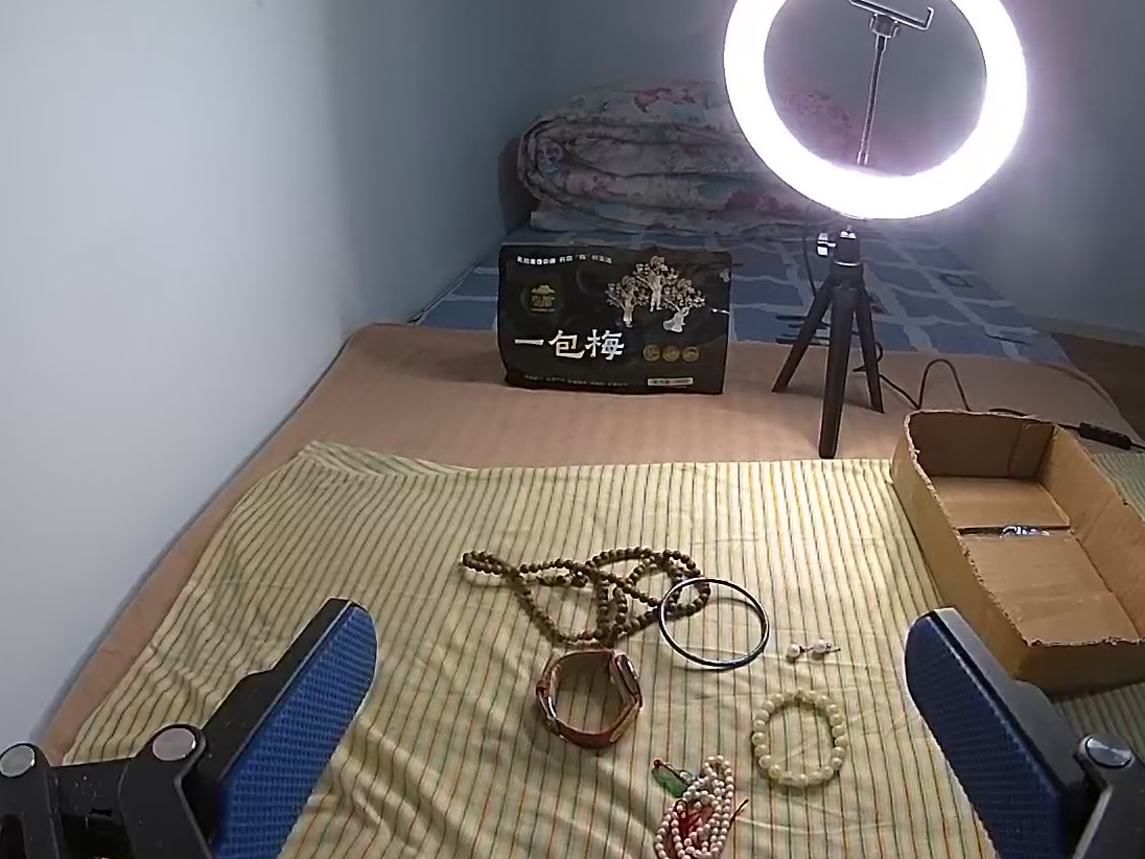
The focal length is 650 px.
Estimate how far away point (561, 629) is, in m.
0.388
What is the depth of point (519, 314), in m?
0.638
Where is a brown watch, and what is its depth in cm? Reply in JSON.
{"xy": [589, 696], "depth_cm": 34.6}
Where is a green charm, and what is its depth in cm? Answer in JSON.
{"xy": [671, 778], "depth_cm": 30.0}
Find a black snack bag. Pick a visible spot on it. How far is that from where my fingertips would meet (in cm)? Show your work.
Where the fingertips would meet: at (633, 595), depth ~ 13.1 cm
Black snack bag: at (617, 317), depth ~ 63.7 cm
Ahead = object depth - fingertip depth = 63.7 - 13.1 = 50.6 cm
Right of the fingertips ~ -1.6 cm
Down from the fingertips ~ -14.4 cm
Total distance = sqrt(ahead**2 + right**2 + down**2) = sqrt(50.6**2 + (-1.6)**2 + (-14.4)**2) = 52.6 cm
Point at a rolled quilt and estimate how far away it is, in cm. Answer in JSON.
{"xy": [632, 159], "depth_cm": 123.0}
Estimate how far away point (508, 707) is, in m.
0.335
